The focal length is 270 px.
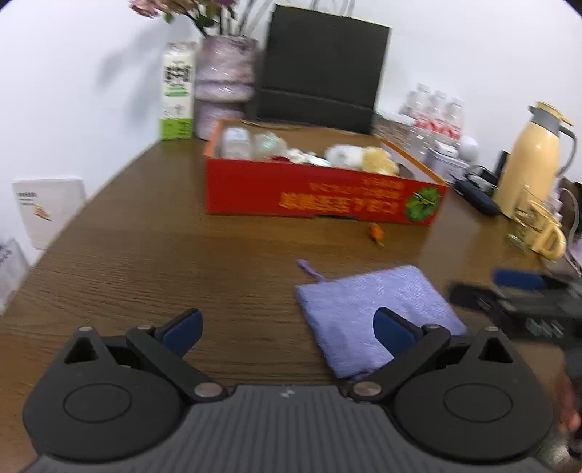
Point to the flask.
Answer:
(531,164)

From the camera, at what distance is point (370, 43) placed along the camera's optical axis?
0.431m

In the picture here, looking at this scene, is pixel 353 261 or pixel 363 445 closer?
pixel 363 445

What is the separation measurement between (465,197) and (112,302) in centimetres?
65.9

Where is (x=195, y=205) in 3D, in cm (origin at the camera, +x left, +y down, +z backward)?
(11.6, -4.7, -32.2)

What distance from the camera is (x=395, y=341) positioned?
109mm

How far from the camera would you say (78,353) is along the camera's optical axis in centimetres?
6.7

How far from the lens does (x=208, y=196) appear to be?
291mm

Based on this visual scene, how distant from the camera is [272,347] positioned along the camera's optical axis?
0.182 meters

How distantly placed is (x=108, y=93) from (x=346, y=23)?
2.069 ft

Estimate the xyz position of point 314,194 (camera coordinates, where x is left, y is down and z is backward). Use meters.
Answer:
(-0.030, -0.057, -0.309)

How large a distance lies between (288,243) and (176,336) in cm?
19.2

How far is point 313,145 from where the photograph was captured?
1.608ft

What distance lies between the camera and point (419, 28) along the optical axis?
0.475m

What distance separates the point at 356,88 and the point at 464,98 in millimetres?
388

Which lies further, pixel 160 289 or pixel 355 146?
pixel 355 146

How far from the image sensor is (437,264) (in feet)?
0.960
